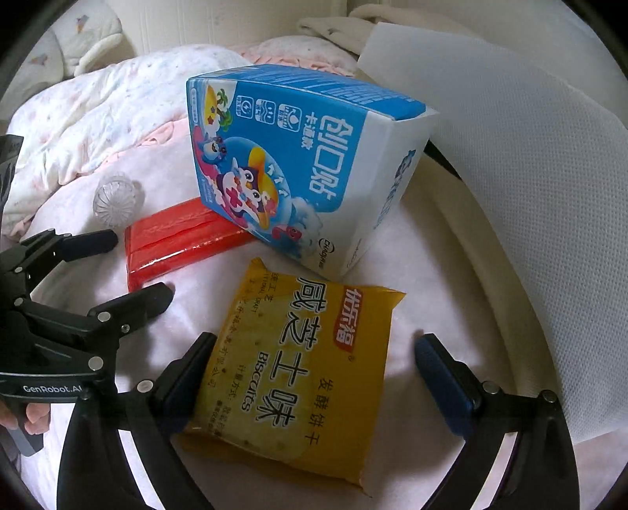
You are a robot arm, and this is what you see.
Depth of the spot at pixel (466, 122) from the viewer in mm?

The spot at pixel (466, 122) has a depth from the camera of 78 millimeters.

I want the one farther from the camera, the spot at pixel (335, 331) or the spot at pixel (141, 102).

Between the spot at pixel (141, 102) and the spot at pixel (335, 331), the one that lies farther from the camera is the spot at pixel (141, 102).

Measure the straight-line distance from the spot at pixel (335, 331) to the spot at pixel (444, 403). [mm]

In the real scene, the spot at pixel (335, 331) and the spot at pixel (444, 403) are separated by 52 millimeters, point to point.

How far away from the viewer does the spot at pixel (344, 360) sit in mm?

In this image, the depth of the spot at pixel (344, 360) is roughly 83 millimeters.

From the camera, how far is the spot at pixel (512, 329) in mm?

The spot at pixel (512, 329) has a depth from the camera of 86 millimeters.

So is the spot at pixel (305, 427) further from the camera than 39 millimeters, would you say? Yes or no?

yes

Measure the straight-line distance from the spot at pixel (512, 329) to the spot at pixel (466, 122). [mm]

The spot at pixel (512, 329) and the spot at pixel (466, 122) sit about 98 millimeters from each other.

